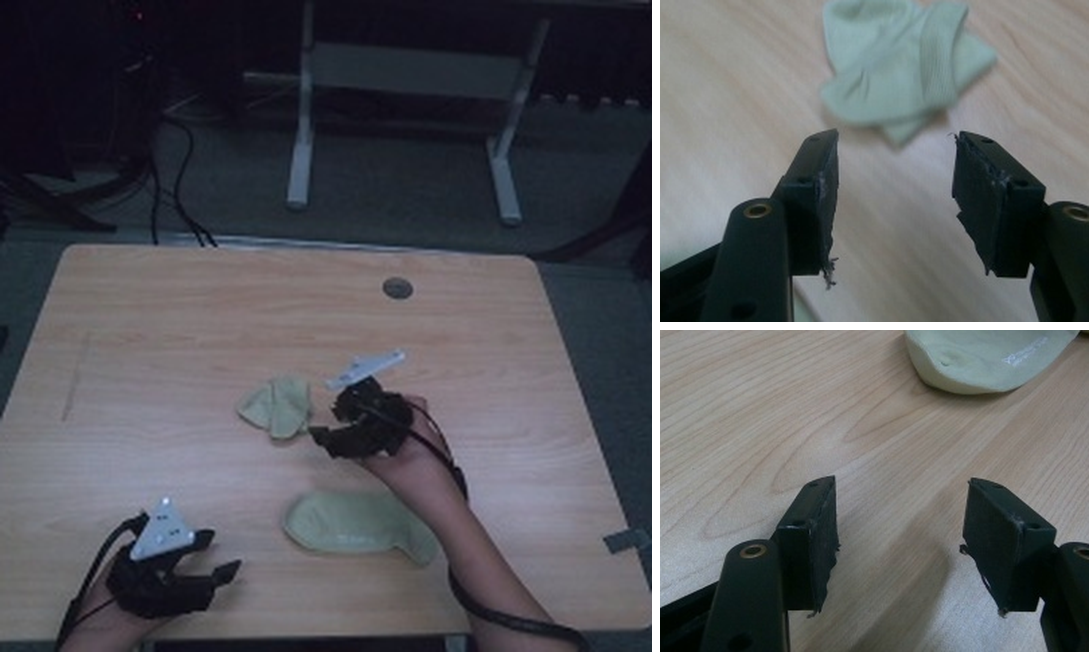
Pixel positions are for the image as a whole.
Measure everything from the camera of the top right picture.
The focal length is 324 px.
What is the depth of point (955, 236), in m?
0.16
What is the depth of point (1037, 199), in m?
0.07
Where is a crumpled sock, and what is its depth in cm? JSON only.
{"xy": [900, 65], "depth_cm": 18.1}
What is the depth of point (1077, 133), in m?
0.17
